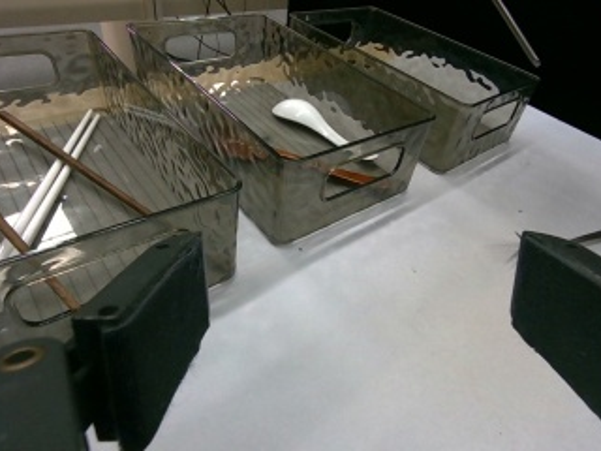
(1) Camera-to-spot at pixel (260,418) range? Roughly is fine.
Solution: 0.21 metres
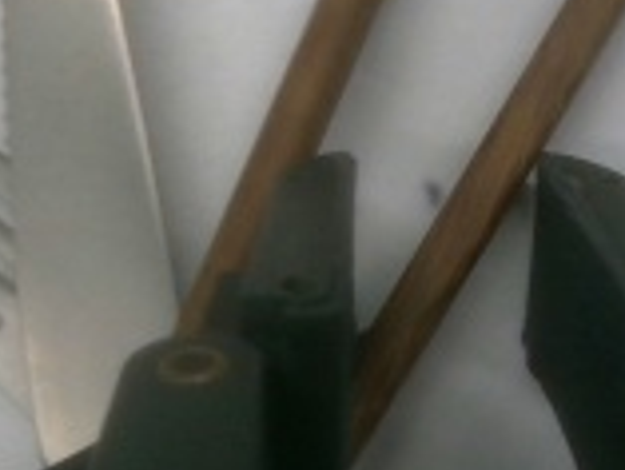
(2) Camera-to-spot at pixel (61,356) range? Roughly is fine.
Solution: 0.11 metres
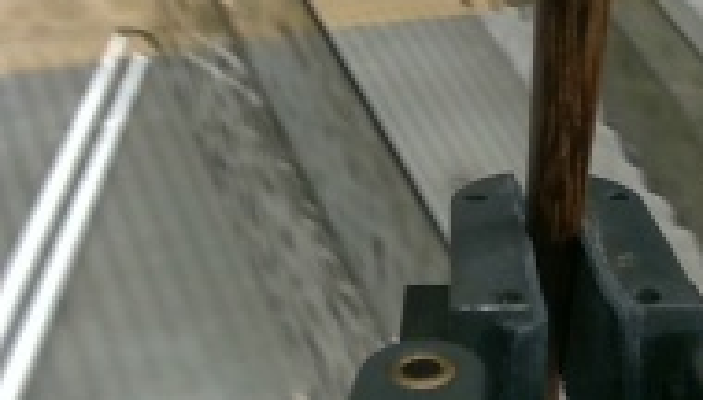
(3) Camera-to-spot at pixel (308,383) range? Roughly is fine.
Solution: 0.30 metres
